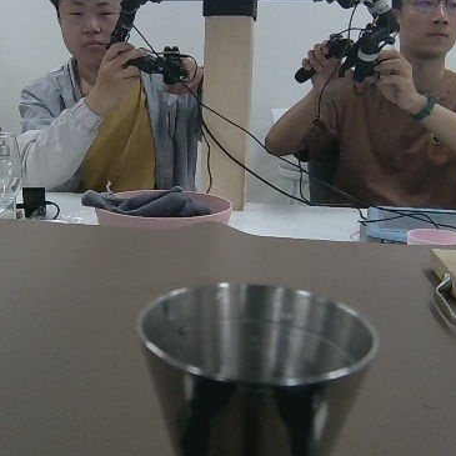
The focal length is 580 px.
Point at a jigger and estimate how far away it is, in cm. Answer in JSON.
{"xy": [257, 366], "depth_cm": 13.5}
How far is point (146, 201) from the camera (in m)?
0.824
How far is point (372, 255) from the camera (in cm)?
56.5
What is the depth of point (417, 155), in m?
1.450
